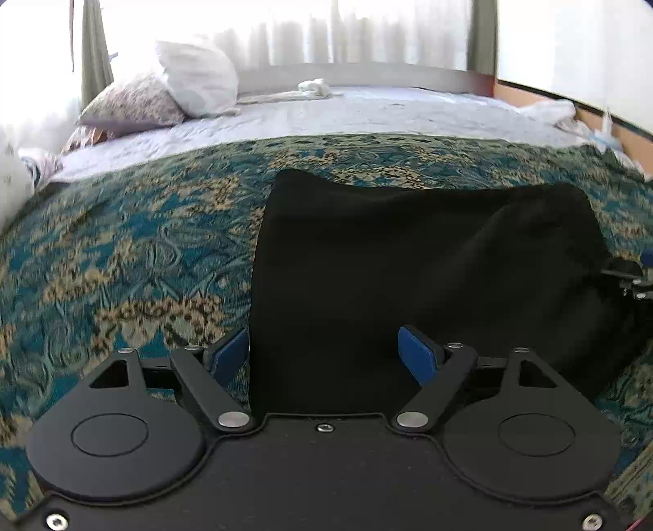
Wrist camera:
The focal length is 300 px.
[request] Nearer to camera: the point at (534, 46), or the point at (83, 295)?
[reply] point at (83, 295)
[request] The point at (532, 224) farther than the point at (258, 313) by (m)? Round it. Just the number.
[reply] 0.05
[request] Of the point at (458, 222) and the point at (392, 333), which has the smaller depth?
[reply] point at (392, 333)
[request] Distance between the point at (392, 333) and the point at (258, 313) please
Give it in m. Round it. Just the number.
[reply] 0.08
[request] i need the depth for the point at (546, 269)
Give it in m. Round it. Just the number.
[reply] 0.19
